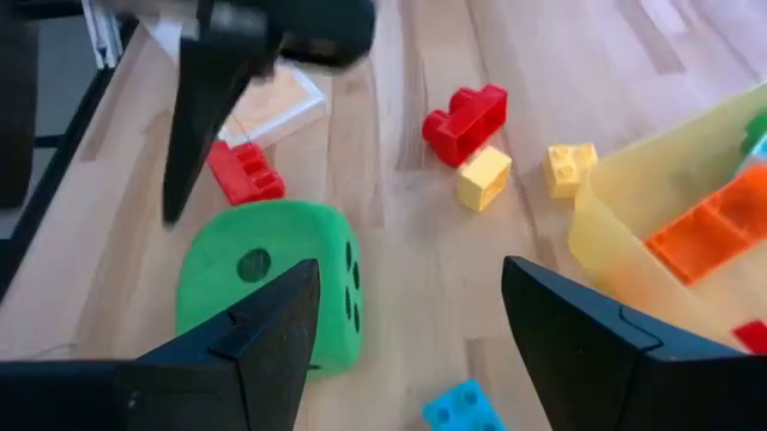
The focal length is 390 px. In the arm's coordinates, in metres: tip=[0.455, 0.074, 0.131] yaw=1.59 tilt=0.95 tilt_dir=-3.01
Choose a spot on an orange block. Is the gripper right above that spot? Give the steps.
Orange block: at (720, 228)
Going straight down, the gripper lands at: (435, 378)
Gap right in the picture ≈ 0.156 m
Gap up in the picture ≈ 0.063 m
Picture right, in the arm's axes = (cos(yaw), sin(yaw)) = (cos(1.59), sin(1.59)) = (-0.019, 1.000)
Picture up, in the arm's axes = (-sin(yaw), cos(yaw)) = (-1.000, -0.019)
Move = gap right × picture right + gap up × picture up = 0.156 × (-0.019, 1.000) + 0.063 × (-1.000, -0.019) = (-0.066, 0.155) m
Goal = tip + move = (0.455, 0.074) + (-0.066, 0.155) = (0.389, 0.229) m
Distance to move = √((-0.066)² + 0.155²) = 0.168 m
Lined up (within 0.02 m)? 0.168 ≥ 0.02, so no
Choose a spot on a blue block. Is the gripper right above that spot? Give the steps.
Blue block: at (461, 412)
Going straight down, the gripper lands at: (435, 378)
Gap right in the picture ≈ 0.013 m
Gap up in the picture ≈ -0.020 m
Picture right, in the arm's axes = (cos(yaw), sin(yaw)) = (cos(1.59), sin(1.59)) = (-0.019, 1.000)
Picture up, in the arm's axes = (-sin(yaw), cos(yaw)) = (-1.000, -0.019)
Move = gap right × picture right + gap up × picture up = 0.013 × (-0.019, 1.000) + (-0.020) × (-1.000, -0.019) = (0.020, 0.013) m
Goal = tip + move = (0.455, 0.074) + (0.020, 0.013) = (0.475, 0.087) m
Distance to move = √(0.020² + 0.013²) = 0.024 m
Lined up (within 0.02 m)? 0.024 ≥ 0.02, so no
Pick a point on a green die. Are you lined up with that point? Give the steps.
Green die: at (270, 234)
Going straight down, the gripper lands at: (435, 378)
Gap right in the picture ≈ -0.074 m
Gap up in the picture ≈ 0.053 m
Picture right, in the arm's axes = (cos(yaw), sin(yaw)) = (cos(1.59), sin(1.59)) = (-0.019, 1.000)
Picture up, in the arm's axes = (-sin(yaw), cos(yaw)) = (-1.000, -0.019)
Move = gap right × picture right + gap up × picture up = -0.074 × (-0.019, 1.000) + 0.053 × (-1.000, -0.019) = (-0.052, -0.075) m
Goal = tip + move = (0.455, 0.074) + (-0.052, -0.075) = (0.403, -0.001) m
Distance to move = √((-0.052)² + (-0.075)²) = 0.091 m
Lined up (within 0.02 m)? 0.091 ≥ 0.02, so no
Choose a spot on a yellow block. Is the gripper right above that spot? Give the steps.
Yellow block: at (483, 172)
Going straight down, the gripper lands at: (435, 378)
Gap right in the picture ≈ 0.040 m
Gap up in the picture ≈ 0.119 m
Picture right, in the arm's axes = (cos(yaw), sin(yaw)) = (cos(1.59), sin(1.59)) = (-0.019, 1.000)
Picture up, in the arm's axes = (-sin(yaw), cos(yaw)) = (-1.000, -0.019)
Move = gap right × picture right + gap up × picture up = 0.040 × (-0.019, 1.000) + 0.119 × (-1.000, -0.019) = (-0.120, 0.038) m
Goal = tip + move = (0.455, 0.074) + (-0.120, 0.038) = (0.335, 0.112) m
Distance to move = √((-0.120)² + 0.038²) = 0.126 m
Lined up (within 0.02 m)? 0.126 ≥ 0.02, so no
